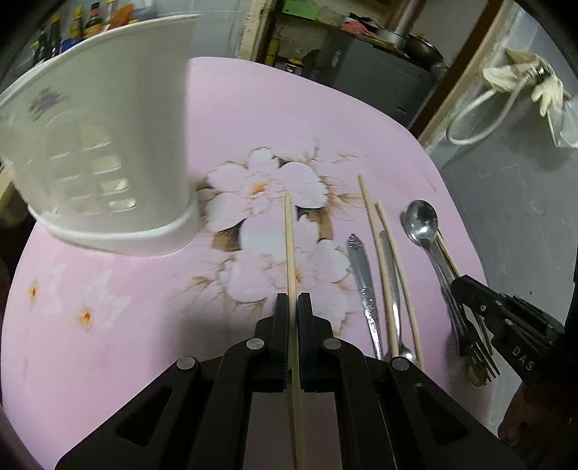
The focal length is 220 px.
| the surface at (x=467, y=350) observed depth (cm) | 13.4 |
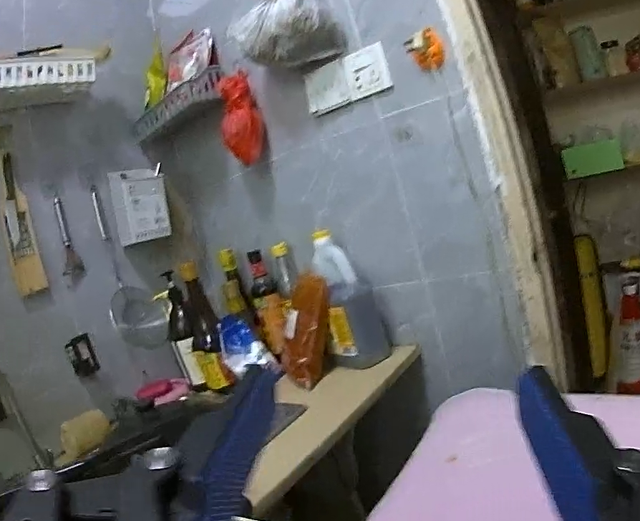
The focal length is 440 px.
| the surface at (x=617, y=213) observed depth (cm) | 157.4 |
